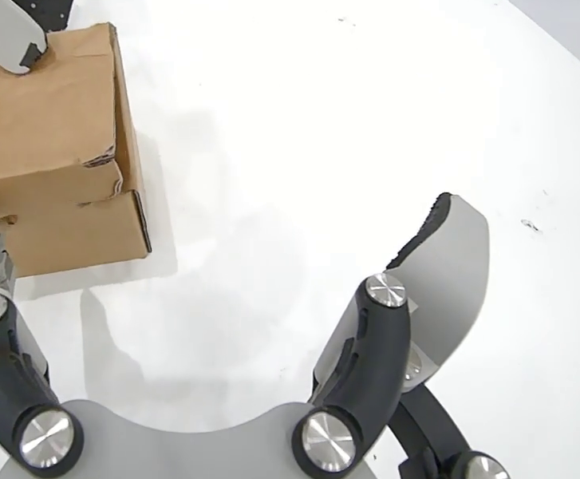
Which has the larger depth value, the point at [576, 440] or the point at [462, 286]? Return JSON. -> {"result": "point at [576, 440]"}
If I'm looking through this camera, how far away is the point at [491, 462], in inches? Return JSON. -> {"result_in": 3.3}
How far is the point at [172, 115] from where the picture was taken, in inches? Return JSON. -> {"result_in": 8.6}
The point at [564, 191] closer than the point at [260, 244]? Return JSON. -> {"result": false}
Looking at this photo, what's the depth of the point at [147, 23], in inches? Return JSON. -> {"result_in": 9.2}
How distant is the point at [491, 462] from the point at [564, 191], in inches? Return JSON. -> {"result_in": 9.2}
